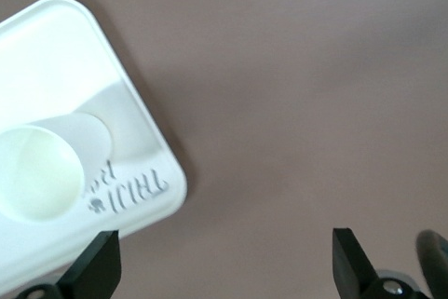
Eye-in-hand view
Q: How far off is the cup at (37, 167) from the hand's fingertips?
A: My estimate: 21.3 centimetres.
